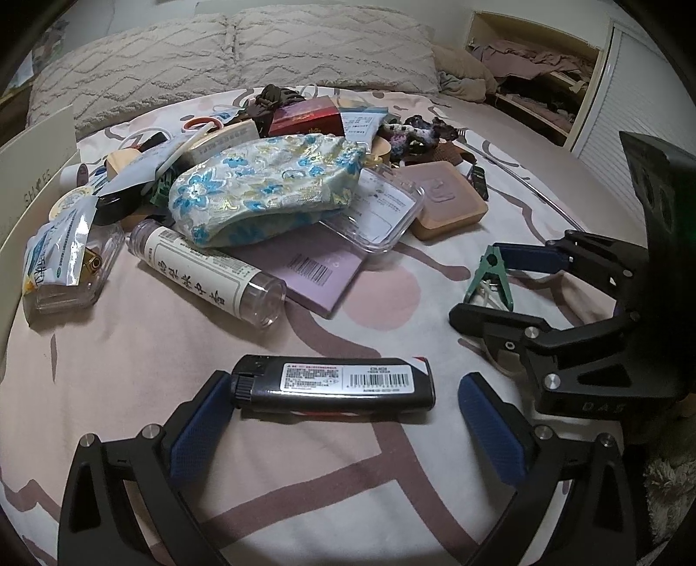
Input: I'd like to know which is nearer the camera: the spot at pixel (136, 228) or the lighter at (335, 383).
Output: lighter at (335, 383)
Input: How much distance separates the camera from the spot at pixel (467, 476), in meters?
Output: 0.082
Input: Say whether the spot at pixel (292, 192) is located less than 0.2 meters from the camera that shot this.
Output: yes
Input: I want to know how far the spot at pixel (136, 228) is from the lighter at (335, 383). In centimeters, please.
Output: 14.6
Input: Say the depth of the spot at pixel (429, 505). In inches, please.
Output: 2.9
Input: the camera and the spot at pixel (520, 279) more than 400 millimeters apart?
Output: no
